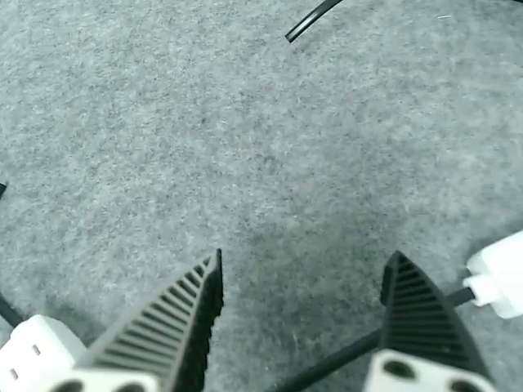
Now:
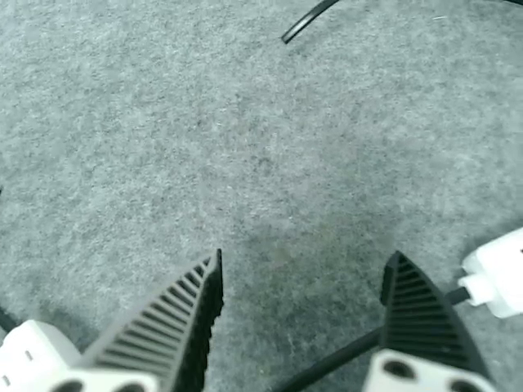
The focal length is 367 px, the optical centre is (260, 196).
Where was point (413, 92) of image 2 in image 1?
[417, 91]
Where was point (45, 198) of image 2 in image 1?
[50, 194]
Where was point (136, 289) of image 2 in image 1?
[142, 285]
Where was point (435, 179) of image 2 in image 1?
[440, 179]
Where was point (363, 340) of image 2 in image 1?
[367, 338]
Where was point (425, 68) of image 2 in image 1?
[429, 67]
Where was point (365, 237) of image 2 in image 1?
[370, 236]
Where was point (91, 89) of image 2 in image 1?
[95, 86]
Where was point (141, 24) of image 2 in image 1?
[145, 21]
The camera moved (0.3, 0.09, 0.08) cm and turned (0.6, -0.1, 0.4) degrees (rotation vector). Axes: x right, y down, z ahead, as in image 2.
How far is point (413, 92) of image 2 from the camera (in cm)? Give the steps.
Match in image 1: (417, 91)
Lens distortion: small
Without the rotation = (417, 91) rotated by (-0.6, 0.1, -0.4) degrees = (417, 94)
Disparity in x = 417 - 413 = 4 px, too small to triangulate
Depth by eye ≈ 21.2 cm
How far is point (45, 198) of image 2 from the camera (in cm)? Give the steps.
Match in image 1: (50, 194)
Lens distortion: small
Without the rotation = (50, 194) rotated by (-0.6, 0.1, -0.4) degrees = (51, 199)
Disparity in x = 51 - 45 = 6 px, too small to triangulate
Depth by eye ≈ 21.2 cm
